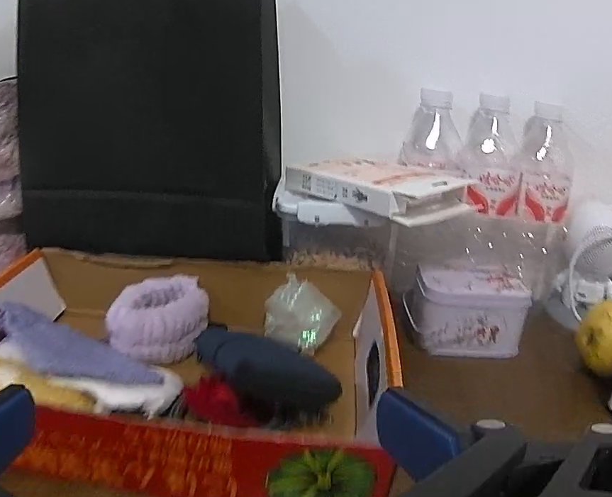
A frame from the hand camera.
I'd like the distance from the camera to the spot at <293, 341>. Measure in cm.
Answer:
About 41.5cm.
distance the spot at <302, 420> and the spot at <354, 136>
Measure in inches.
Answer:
That's roughly 12.3in.
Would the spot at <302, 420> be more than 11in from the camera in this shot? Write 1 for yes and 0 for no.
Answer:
1
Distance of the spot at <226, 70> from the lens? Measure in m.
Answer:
Estimated at 0.422m.
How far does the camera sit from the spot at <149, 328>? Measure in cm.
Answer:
It's about 39.9cm away.
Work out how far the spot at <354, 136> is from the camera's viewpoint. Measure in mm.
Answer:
I'd say 552mm.
